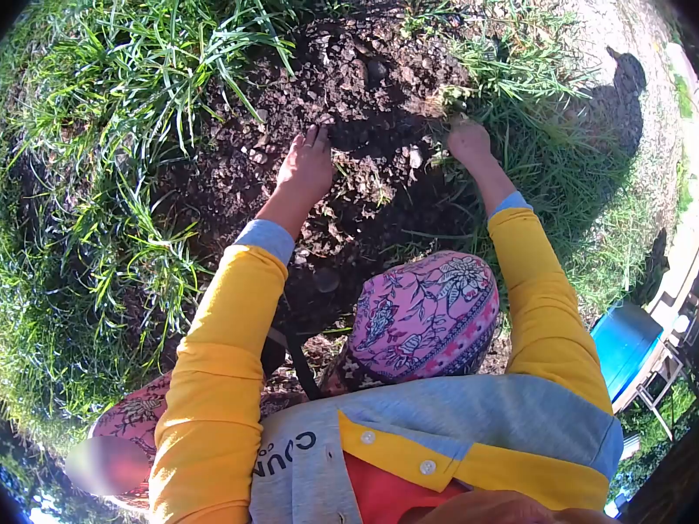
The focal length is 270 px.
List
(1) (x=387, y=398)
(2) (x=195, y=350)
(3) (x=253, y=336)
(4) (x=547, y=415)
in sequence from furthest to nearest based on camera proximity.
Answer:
(3) (x=253, y=336) → (1) (x=387, y=398) → (2) (x=195, y=350) → (4) (x=547, y=415)

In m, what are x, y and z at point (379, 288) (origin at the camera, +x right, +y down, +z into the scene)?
(0.033, 0.029, 0.290)

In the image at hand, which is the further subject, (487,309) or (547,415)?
(487,309)

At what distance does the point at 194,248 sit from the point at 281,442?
401 millimetres

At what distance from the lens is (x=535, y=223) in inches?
12.14

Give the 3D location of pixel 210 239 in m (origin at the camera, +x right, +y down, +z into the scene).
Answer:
(-0.265, -0.044, 0.462)

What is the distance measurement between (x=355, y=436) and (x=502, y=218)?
1.095 feet

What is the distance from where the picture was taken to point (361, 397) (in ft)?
0.726

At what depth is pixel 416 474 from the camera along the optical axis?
14.3 centimetres

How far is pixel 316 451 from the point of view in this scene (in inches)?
6.30

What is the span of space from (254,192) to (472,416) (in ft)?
1.490

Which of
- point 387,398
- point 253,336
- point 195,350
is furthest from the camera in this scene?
point 253,336

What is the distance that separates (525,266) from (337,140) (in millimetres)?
360

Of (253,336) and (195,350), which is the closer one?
(195,350)

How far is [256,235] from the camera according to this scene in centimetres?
28.6

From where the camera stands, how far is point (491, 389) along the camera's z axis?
7.95 inches

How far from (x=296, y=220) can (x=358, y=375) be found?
20.7 centimetres

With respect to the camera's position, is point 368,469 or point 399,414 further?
point 399,414

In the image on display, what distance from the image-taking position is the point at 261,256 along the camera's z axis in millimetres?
267

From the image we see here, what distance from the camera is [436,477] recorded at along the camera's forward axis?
0.137m

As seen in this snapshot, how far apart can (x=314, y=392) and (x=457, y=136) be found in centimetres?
46.3

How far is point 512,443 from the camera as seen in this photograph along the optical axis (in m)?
0.138

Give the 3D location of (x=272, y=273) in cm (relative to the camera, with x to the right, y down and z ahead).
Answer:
(-8.0, 1.2, 27.5)
